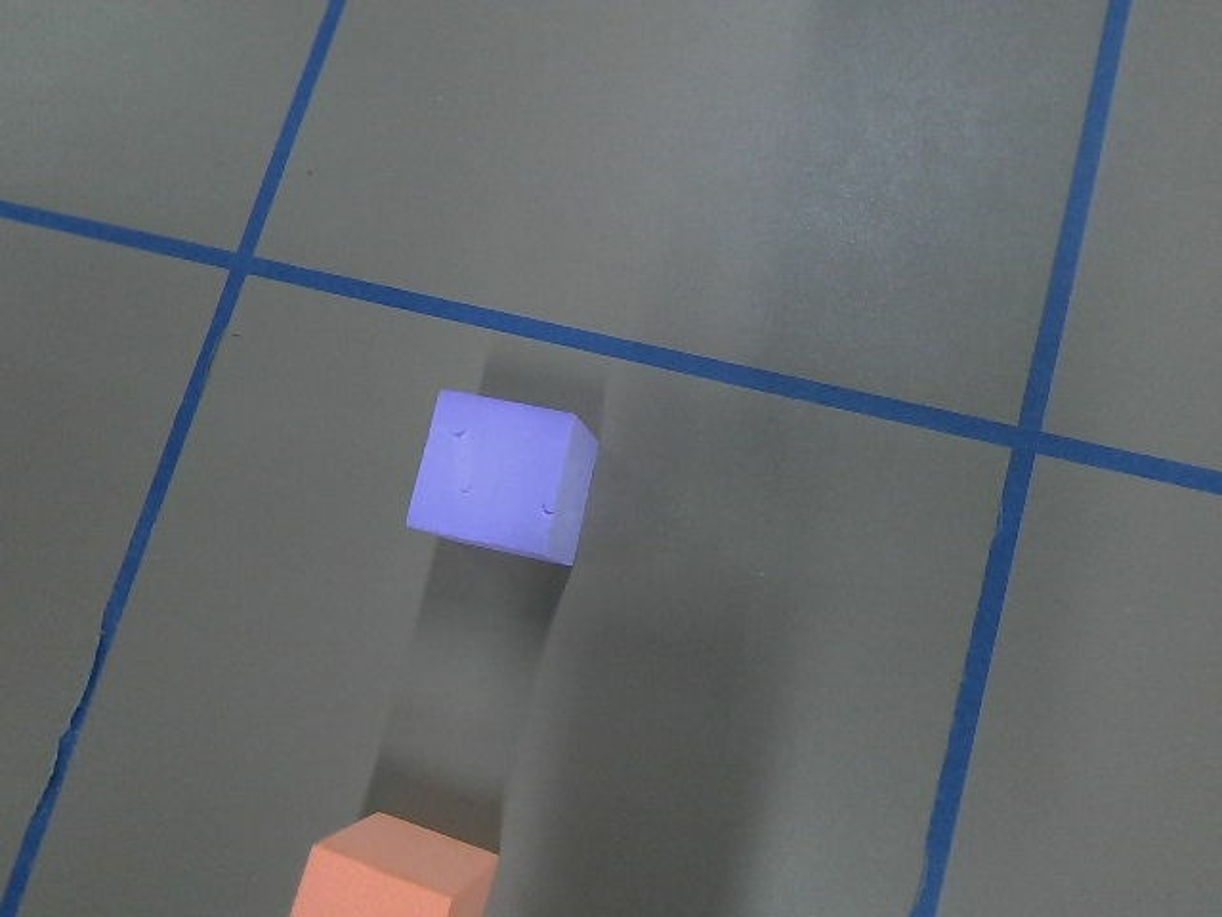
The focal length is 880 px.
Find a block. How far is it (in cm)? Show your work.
Location: (506, 467)
Edges: (423, 458), (588, 493)
Size in the image = √((588 - 423)² + (493 - 458)²) = 169 px
Actual size ≈ 7.6 cm
Depth = focal length · actual size / size in the image = 880 · 7.6 / 169 = 39.6 cm
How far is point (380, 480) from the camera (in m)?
0.434
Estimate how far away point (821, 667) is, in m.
0.387
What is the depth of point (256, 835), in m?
0.410
